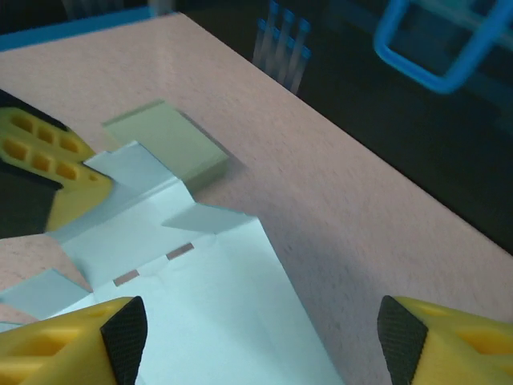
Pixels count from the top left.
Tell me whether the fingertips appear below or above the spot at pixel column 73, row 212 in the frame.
The fingertips appear below the spot at pixel column 73, row 212 in the frame.
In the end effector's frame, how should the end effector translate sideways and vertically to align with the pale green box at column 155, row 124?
You'd move 14.9 centimeters left and 3.5 centimeters down.
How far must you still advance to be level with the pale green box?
About 37.9 centimeters.
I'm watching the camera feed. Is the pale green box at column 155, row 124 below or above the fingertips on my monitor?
In the 2D image, the pale green box at column 155, row 124 is above the fingertips.
